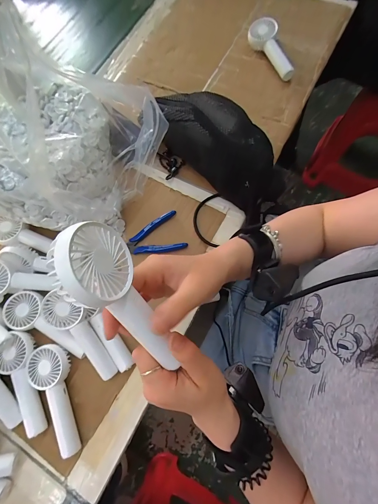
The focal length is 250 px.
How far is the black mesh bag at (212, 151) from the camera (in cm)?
42.5
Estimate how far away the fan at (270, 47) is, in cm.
50.8
